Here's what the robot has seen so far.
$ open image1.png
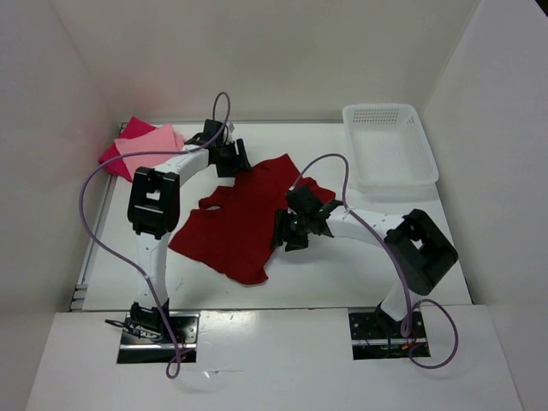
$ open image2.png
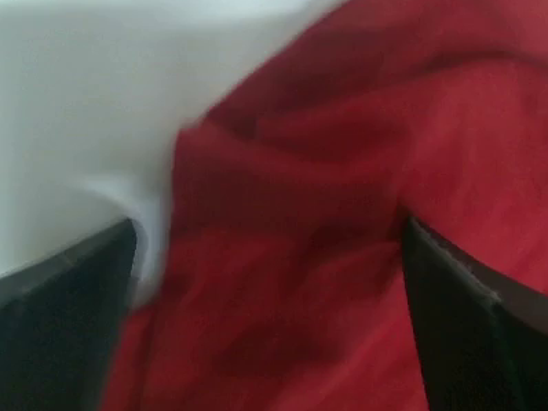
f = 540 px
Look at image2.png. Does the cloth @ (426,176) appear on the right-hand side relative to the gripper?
yes
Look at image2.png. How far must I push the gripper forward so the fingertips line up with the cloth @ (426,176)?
Measured along the approach axis, the fingertips are short of the cloth @ (426,176) by 1.5 cm.
